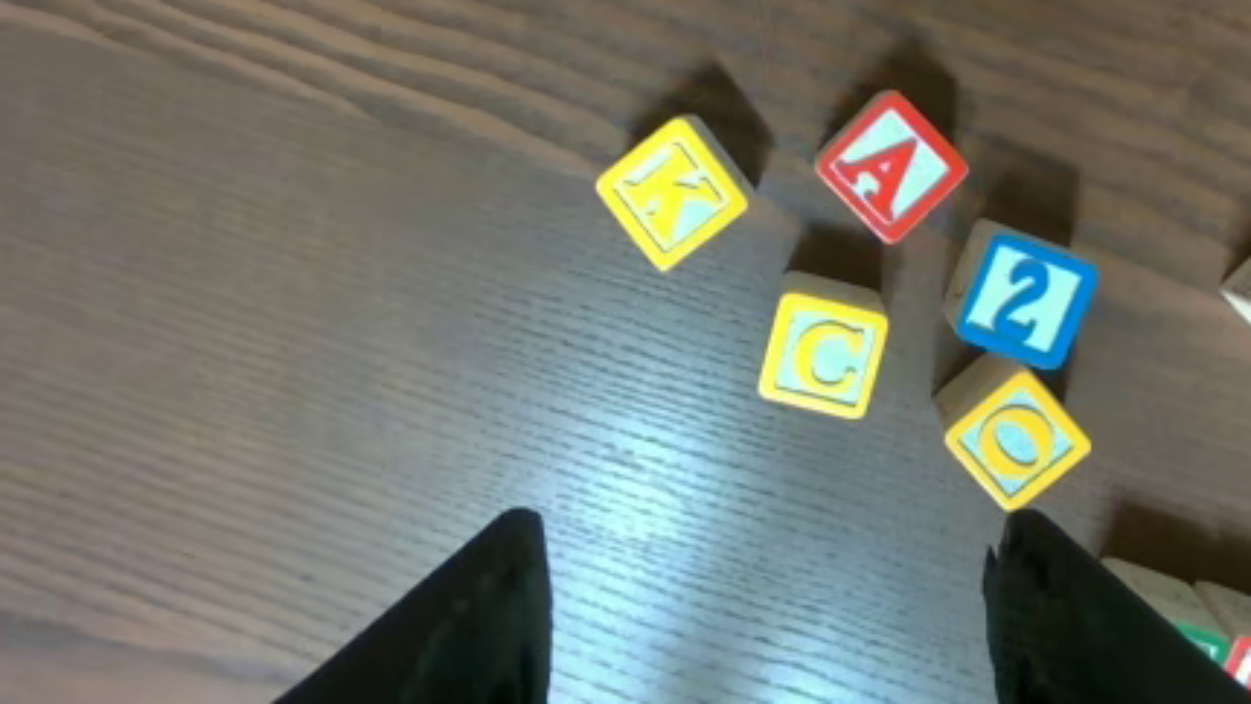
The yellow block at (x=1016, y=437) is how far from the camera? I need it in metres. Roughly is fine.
0.25
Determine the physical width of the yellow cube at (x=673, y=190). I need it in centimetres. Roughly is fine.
3
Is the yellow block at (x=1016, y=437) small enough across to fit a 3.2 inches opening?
Yes
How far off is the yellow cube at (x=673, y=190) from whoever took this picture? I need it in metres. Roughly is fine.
0.25
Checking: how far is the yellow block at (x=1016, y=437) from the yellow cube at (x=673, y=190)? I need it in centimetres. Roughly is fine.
11
